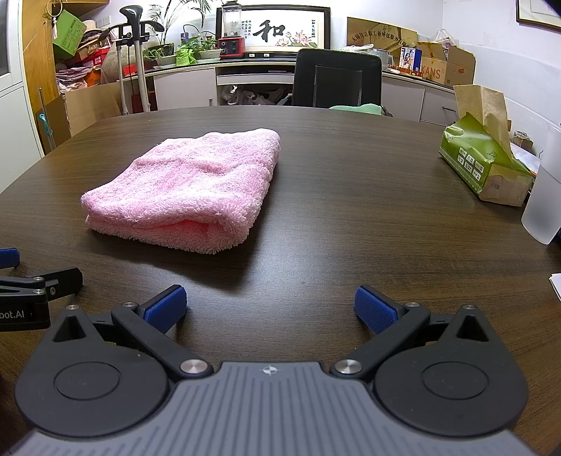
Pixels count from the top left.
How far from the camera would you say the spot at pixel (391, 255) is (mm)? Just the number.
187
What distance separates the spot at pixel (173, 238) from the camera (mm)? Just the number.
183
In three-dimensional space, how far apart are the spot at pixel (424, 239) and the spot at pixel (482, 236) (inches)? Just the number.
3.2
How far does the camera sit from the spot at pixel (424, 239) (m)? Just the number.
0.202
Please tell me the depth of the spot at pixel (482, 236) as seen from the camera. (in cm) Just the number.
20.5
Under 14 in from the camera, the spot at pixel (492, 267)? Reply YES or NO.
YES.
